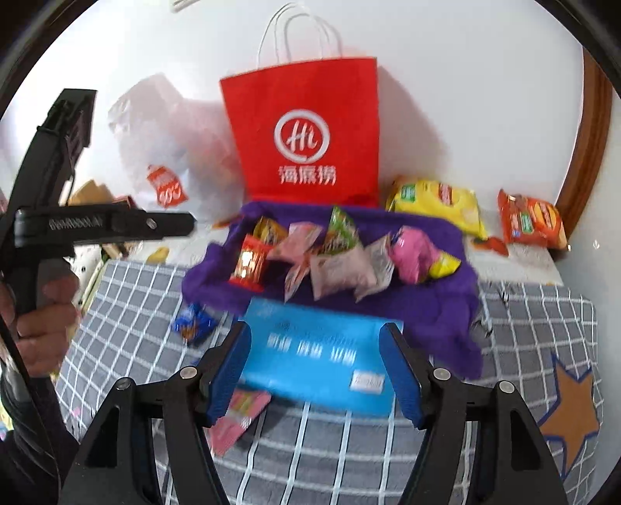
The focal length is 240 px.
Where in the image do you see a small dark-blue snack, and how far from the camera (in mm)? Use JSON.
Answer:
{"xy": [192, 321], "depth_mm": 275}

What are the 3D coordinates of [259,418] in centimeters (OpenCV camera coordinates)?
(-5.6, 15.5, 20.1)

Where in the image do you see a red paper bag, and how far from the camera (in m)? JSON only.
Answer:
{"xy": [307, 132], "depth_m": 0.309}

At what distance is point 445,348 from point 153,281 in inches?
17.16

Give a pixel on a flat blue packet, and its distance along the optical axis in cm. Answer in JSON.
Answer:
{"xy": [311, 361], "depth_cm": 18.6}

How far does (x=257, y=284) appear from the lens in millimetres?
309

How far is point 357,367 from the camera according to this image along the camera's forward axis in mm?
178

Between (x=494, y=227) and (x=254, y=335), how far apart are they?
462 millimetres

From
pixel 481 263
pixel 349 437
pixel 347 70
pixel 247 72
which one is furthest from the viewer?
pixel 481 263

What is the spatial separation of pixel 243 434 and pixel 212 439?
0.130ft

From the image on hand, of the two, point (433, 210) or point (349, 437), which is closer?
point (349, 437)

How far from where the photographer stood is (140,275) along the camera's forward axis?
1.145 ft

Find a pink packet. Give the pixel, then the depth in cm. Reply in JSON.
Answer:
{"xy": [237, 420], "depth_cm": 17.2}

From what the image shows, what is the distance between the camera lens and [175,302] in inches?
12.26

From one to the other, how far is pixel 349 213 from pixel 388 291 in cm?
15.1

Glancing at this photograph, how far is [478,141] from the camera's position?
1.061 feet

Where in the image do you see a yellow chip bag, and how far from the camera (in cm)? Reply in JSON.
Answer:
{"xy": [439, 204], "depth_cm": 35.8}

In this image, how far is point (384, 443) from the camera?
0.173 m

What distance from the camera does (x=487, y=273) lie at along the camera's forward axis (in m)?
0.295

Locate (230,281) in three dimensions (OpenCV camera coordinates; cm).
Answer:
(-11.8, 2.3, 31.8)

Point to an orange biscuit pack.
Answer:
(532, 223)

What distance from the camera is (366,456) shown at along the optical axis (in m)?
0.166
